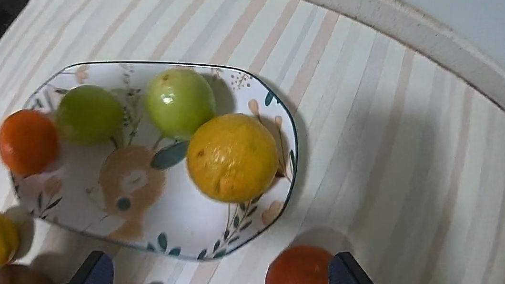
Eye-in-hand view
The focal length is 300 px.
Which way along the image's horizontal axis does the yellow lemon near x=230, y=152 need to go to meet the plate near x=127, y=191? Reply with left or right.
left

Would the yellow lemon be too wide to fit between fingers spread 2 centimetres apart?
yes

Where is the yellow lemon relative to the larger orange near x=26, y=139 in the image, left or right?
right

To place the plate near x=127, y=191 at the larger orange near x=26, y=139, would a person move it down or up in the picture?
up

